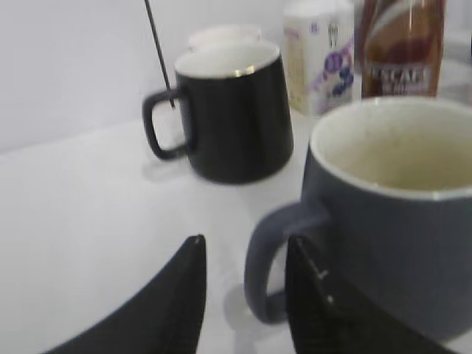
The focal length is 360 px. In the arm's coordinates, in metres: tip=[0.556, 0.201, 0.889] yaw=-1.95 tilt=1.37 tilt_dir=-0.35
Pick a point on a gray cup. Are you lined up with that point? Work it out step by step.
Gray cup: at (398, 244)
Where the gripper would land if lowered vertically: below the image
Gap right in the image ≈ 0.055 m
Gap up in the image ≈ 0.009 m
Image right, in the arm's axes = (cos(yaw), sin(yaw)) = (cos(-1.95), sin(-1.95)) = (-0.370, -0.929)
Image up, in the arm's axes = (-sin(yaw), cos(yaw)) = (0.929, -0.370)
Move = gap right · image right + gap up · image up = 0.055 · (-0.370, -0.929) + 0.009 · (0.929, -0.370) = (-0.012, -0.054) m
Target = tip + move = (0.556, 0.201) + (-0.012, -0.054) = (0.544, 0.147) m
Length of the move = √((-0.012)² + (-0.054)²) = 0.055 m
Lined up (within 0.02 m)? 0.055 ≥ 0.02, so no
